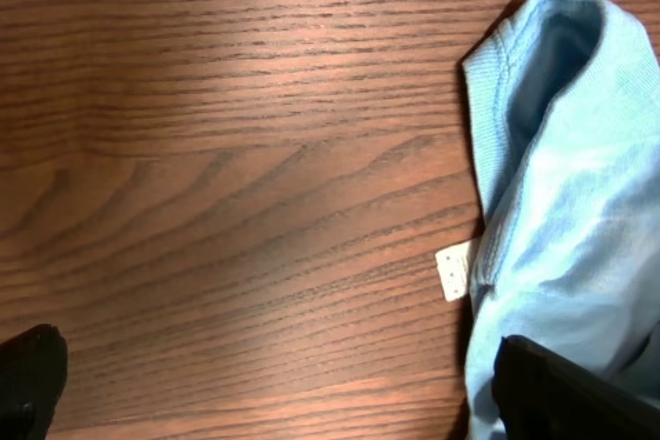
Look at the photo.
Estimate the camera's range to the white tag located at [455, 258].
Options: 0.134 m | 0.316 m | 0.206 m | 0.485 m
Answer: 0.206 m
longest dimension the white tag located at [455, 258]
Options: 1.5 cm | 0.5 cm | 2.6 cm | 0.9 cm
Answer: 2.6 cm
